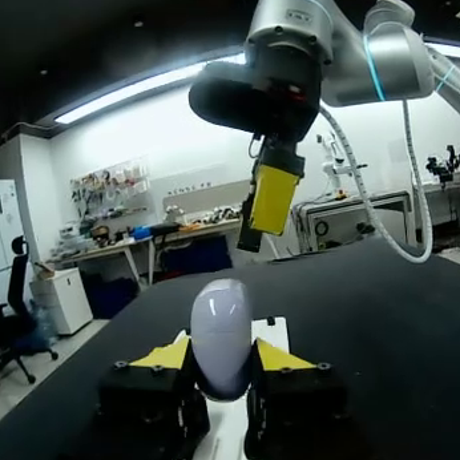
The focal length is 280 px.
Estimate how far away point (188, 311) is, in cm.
51.0
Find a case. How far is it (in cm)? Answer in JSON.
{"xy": [221, 333], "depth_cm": 9.2}
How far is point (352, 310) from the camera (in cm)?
36.9
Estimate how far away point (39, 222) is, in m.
3.035
